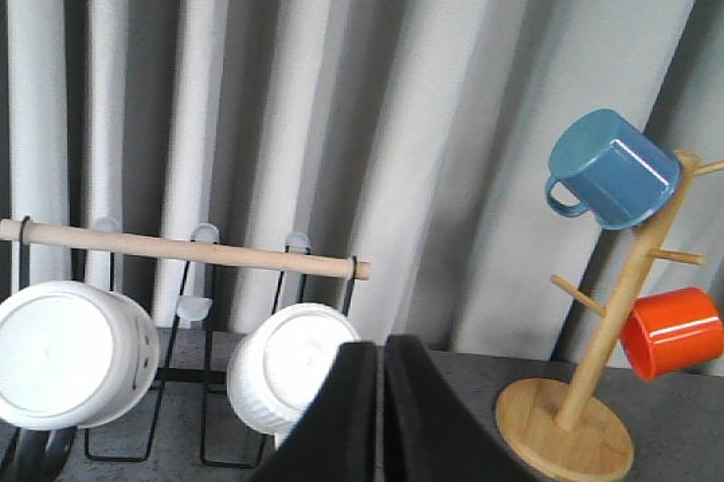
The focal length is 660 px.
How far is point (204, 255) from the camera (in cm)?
45.5
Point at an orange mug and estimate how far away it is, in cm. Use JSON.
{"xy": [673, 330], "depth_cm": 55.7}
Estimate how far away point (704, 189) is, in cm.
64.1
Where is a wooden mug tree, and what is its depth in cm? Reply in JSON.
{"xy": [566, 434], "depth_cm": 60.9}
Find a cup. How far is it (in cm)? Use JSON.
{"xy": [617, 172], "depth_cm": 47.6}
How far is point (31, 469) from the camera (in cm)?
39.2
